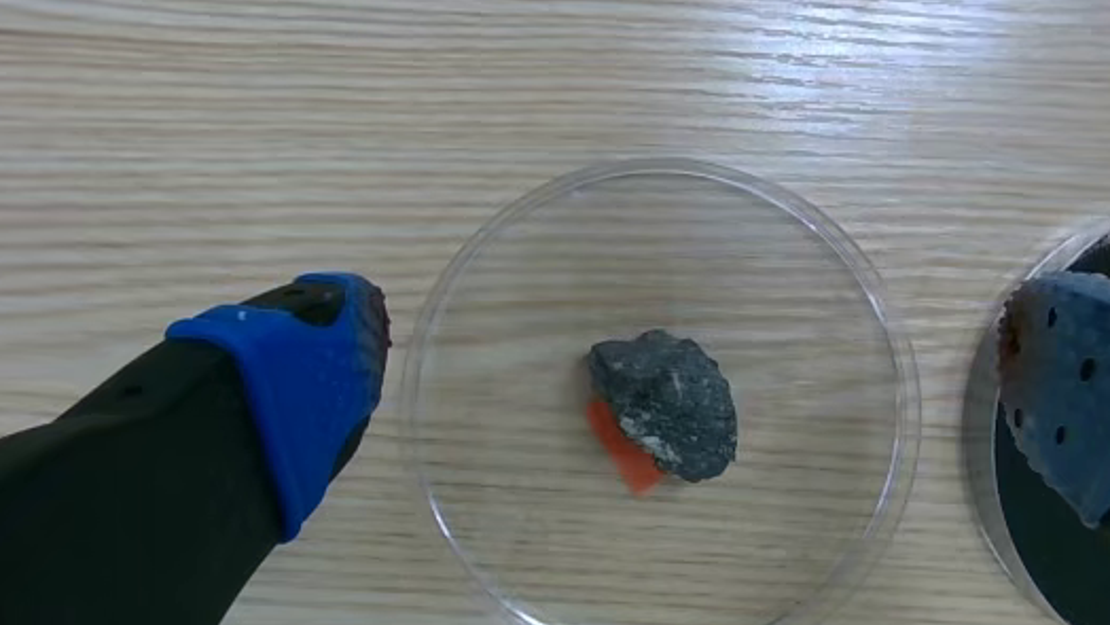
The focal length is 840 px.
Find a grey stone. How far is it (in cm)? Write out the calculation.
Pixel: (666, 403)
Opposite edges: (612, 340), (733, 461)
Apparent span = √((733 − 612)² + (461 − 340)²) = 171 px
Physical span ≈ 3.0 cm
Distance from the camera = focal length × physical span / apparent span = 840 × 3.0 / 171 = 14.7 cm
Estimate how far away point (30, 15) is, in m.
0.153
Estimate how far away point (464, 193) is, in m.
0.155
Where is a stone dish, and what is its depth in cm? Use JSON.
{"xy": [871, 301], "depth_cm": 15.5}
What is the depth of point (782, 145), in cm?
15.6
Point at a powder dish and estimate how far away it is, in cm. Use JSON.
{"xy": [1096, 587], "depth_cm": 15.4}
